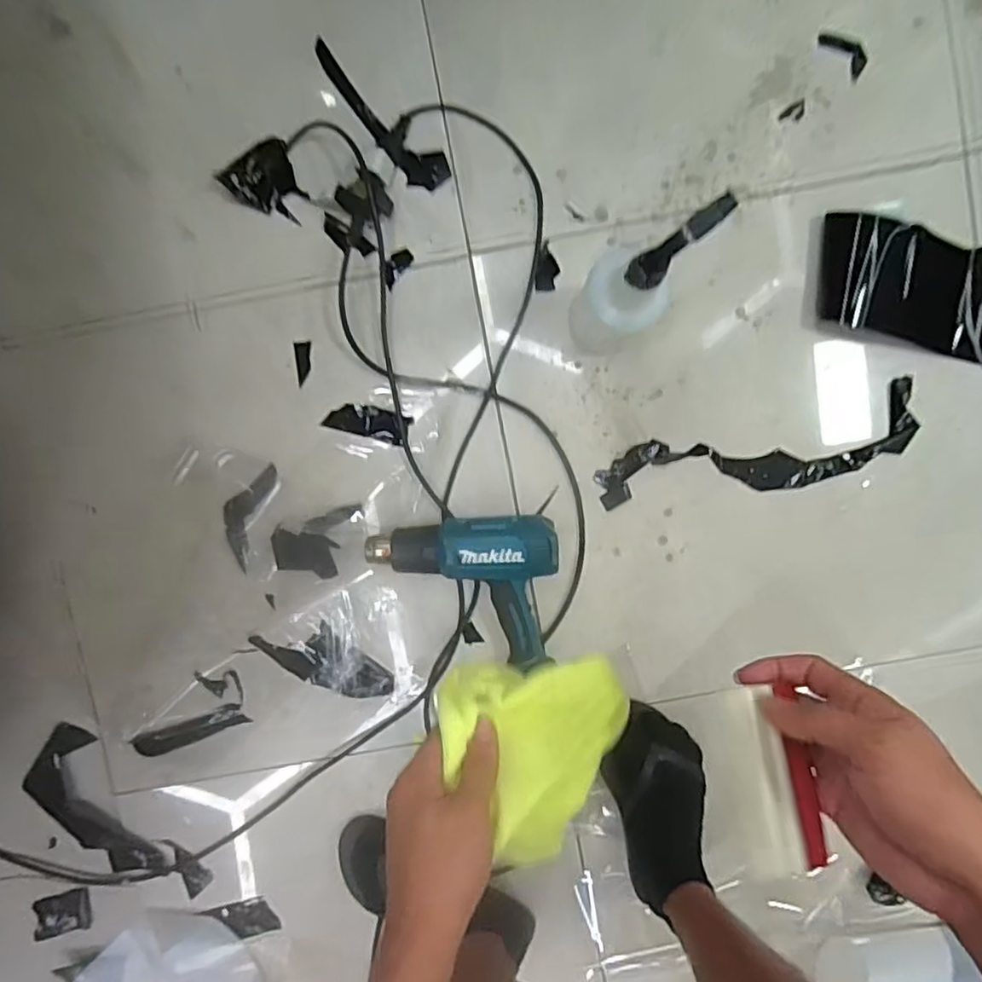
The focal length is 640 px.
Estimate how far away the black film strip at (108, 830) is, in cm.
86.4
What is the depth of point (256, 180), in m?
0.768
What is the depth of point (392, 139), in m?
0.766
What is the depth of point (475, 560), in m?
0.749
